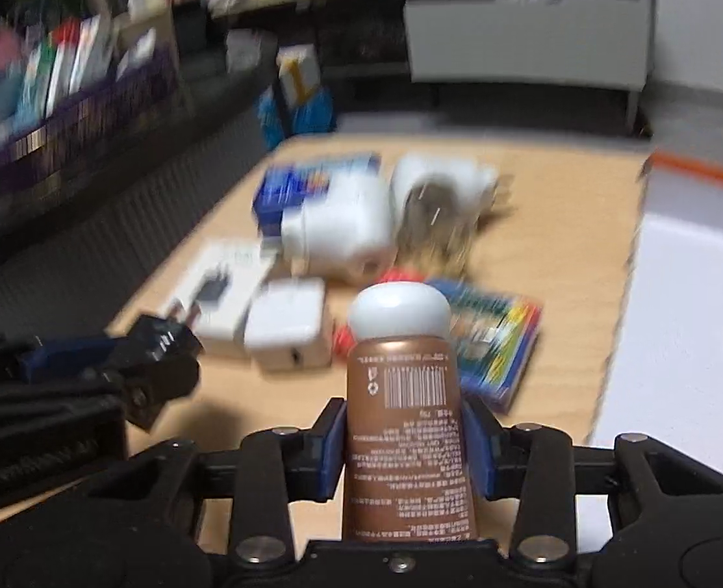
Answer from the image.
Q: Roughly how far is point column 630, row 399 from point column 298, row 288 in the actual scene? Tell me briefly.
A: 17.6 cm or so.
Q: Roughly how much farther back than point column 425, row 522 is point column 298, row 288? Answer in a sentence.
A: It's 15.1 cm deeper.
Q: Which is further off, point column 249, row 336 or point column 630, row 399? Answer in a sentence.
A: The more distant is point column 249, row 336.
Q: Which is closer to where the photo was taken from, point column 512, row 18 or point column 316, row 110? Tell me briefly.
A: Point column 512, row 18.
